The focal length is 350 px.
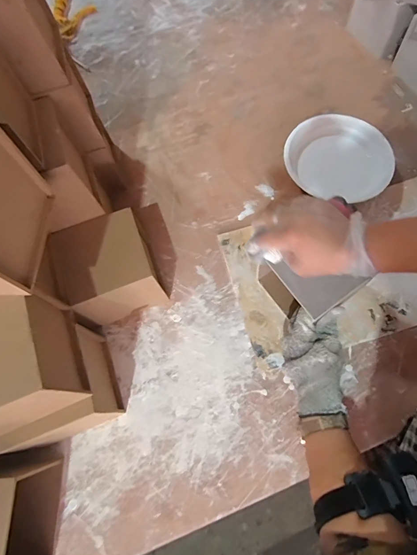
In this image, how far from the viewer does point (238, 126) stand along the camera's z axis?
650 millimetres

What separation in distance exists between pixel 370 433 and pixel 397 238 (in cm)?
27.4

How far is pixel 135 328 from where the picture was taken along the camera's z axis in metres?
0.549

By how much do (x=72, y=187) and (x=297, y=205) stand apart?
10.67 inches

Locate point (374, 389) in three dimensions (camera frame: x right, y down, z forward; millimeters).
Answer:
(232, 156, 478)

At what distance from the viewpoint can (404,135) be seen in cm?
61.6

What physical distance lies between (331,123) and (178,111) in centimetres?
29.7

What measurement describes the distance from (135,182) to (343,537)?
57.2 cm

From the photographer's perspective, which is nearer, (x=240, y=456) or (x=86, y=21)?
(x=240, y=456)

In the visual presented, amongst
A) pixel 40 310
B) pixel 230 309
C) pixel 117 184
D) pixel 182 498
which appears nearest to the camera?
pixel 40 310

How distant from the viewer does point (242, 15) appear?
0.750 metres

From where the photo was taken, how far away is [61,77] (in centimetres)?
41.2

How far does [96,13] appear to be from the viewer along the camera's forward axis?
0.786 m

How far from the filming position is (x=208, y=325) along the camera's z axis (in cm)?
53.8

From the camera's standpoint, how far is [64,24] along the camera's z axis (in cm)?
75.1

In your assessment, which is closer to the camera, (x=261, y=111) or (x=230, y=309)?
(x=230, y=309)

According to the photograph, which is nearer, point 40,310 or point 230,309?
point 40,310

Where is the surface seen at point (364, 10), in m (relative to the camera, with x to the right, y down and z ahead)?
(0.312, -0.534, 0.645)

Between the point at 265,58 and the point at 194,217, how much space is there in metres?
0.405

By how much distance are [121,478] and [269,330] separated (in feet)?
0.924

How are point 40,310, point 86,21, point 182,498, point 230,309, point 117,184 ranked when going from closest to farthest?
point 40,310
point 182,498
point 230,309
point 117,184
point 86,21

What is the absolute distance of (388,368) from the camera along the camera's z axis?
48.5 cm

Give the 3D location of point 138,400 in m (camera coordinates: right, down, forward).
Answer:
(-0.100, 0.176, 0.514)
